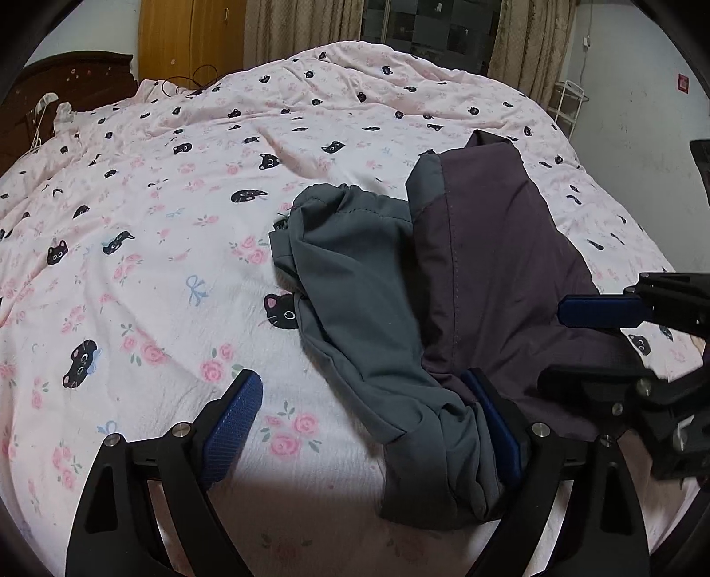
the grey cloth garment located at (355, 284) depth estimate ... 11 cm.
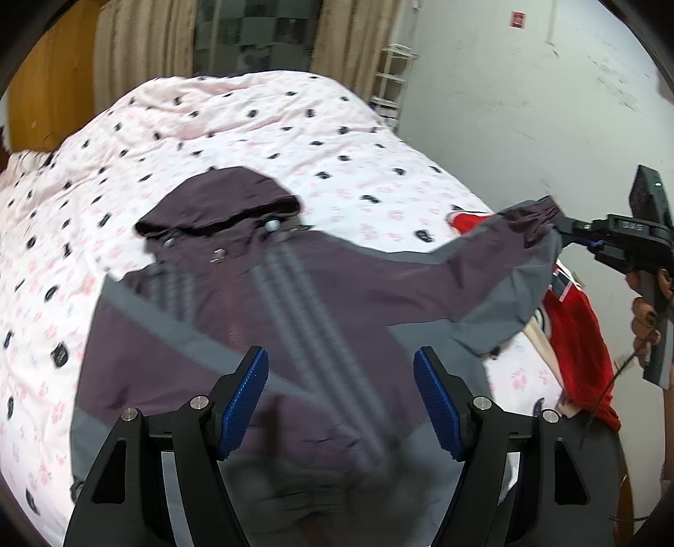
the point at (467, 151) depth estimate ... 122 cm.
